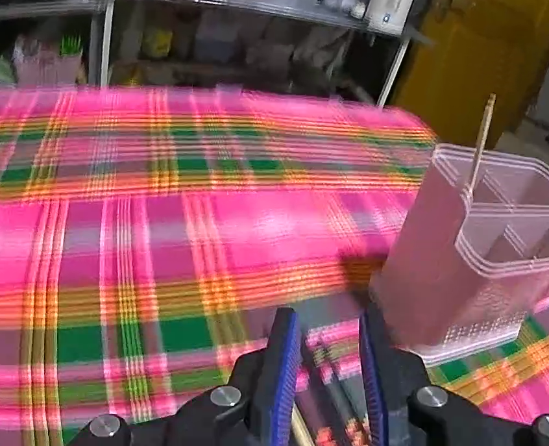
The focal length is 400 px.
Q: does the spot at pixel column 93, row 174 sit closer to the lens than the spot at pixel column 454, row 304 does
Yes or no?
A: no
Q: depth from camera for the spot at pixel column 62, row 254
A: Roughly 30.0 centimetres.
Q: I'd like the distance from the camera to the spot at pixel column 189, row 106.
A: Approximately 53.1 centimetres.
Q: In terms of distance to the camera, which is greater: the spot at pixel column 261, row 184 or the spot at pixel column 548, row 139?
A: That's the spot at pixel column 548, row 139.
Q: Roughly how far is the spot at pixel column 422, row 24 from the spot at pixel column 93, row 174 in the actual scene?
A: Roughly 139.8 centimetres in a straight line.
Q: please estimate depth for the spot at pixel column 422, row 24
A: The camera is 132.6 centimetres from the spot at pixel column 422, row 24.
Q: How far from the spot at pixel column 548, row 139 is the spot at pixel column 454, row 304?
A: ~388.5 centimetres
